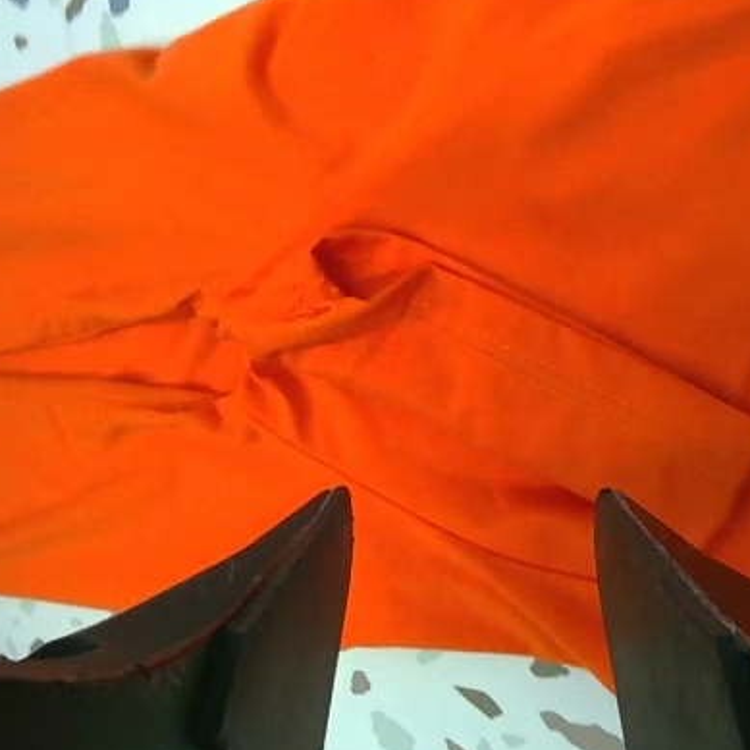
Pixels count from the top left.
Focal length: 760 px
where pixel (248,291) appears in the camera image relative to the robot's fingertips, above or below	Above.
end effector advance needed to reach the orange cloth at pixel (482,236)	0.09 meters.
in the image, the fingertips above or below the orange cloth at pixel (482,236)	Below.
